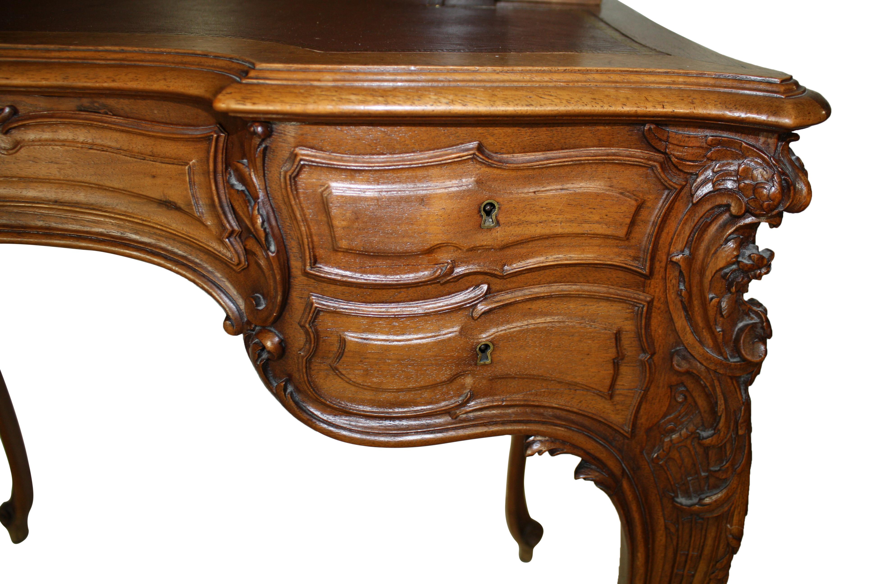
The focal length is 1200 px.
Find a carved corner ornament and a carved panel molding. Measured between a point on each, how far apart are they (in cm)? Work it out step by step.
Carved corner ornament: pixel (258, 229), depth ≈ 109.9 cm
Carved panel molding: pixel (448, 219), depth ≈ 109.1 cm
Difference across the image ≈ 17.5 cm
Depth difference = 109.9 - 109.1 = 0.8 cm
Distance = sqrt(difference across the image^2 + depth difference^2) = sqrt(17.5^2 + 0.8^2) = 17.5 cm
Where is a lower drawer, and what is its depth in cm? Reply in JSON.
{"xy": [484, 352], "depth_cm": 115.5}
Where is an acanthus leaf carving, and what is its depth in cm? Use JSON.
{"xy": [725, 242], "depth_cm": 111.1}
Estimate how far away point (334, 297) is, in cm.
112.7
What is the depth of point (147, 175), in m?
1.191
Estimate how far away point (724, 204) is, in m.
1.101
